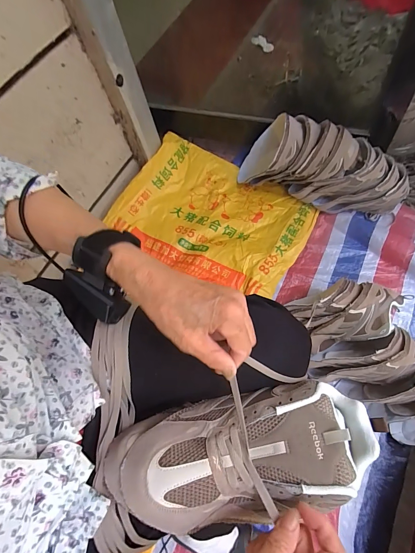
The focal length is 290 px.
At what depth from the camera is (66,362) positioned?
0.321 meters

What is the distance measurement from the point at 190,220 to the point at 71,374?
0.689 metres

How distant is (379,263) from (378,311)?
299mm

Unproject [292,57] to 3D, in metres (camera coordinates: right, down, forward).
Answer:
(0.345, -0.835, 1.215)

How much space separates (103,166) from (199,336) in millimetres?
743

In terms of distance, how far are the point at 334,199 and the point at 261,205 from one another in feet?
0.716

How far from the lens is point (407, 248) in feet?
2.529

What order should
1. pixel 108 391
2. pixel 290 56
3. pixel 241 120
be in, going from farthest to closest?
1. pixel 290 56
2. pixel 241 120
3. pixel 108 391

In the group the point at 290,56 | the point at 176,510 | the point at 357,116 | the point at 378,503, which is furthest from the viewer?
the point at 290,56

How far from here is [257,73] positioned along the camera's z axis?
4.091 ft

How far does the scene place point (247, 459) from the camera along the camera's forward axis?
0.266 meters

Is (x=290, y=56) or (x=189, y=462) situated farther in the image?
(x=290, y=56)

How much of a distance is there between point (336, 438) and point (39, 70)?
30.86 inches

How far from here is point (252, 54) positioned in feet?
4.190

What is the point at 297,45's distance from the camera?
1199 mm

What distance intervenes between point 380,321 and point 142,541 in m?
0.554

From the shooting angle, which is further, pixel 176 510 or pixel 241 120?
pixel 241 120

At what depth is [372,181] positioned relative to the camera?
77.7 centimetres

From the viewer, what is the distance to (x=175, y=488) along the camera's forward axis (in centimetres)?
25.3

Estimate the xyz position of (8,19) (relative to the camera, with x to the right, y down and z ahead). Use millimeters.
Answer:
(-312, -407, 582)

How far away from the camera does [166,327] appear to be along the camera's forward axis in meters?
0.265

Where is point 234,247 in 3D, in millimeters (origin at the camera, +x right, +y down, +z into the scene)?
(84, -74, 838)

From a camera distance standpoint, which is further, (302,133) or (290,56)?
(290,56)
